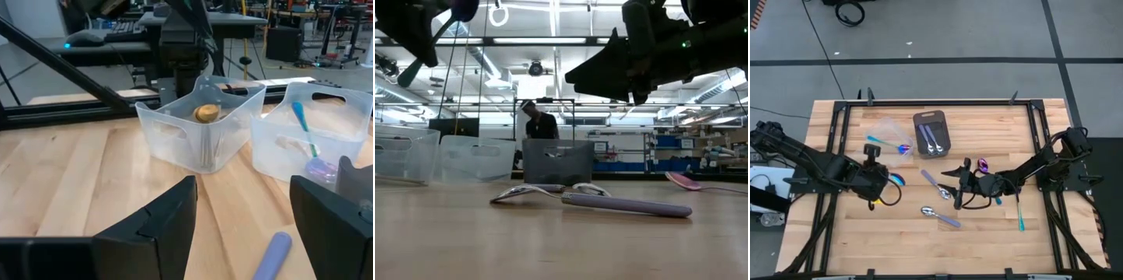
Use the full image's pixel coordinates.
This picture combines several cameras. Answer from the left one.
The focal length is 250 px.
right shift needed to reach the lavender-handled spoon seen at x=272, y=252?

Yep.

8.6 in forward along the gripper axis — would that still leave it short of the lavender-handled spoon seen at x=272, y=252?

Nope.

